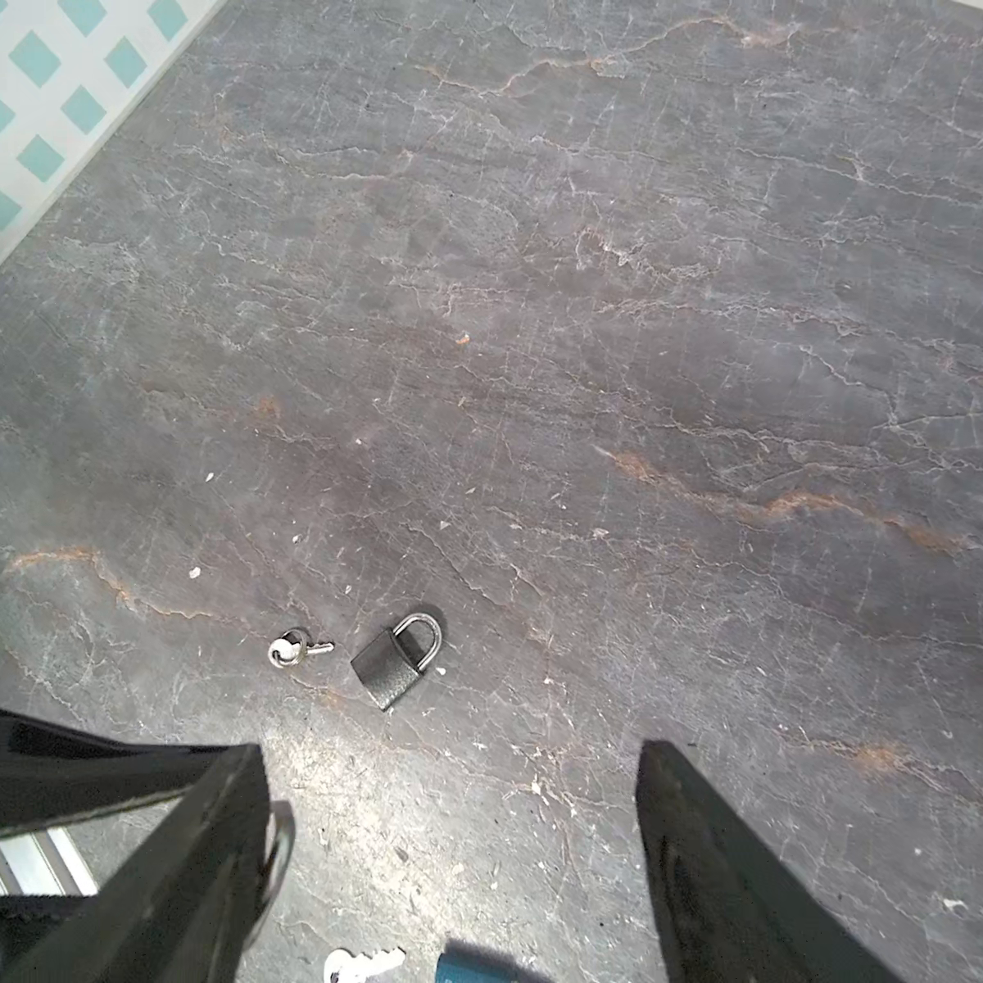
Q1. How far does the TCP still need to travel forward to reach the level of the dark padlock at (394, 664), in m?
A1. 0.161 metres.

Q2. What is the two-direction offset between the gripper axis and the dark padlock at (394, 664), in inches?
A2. Left: 1.1 inches and down: 5.3 inches.

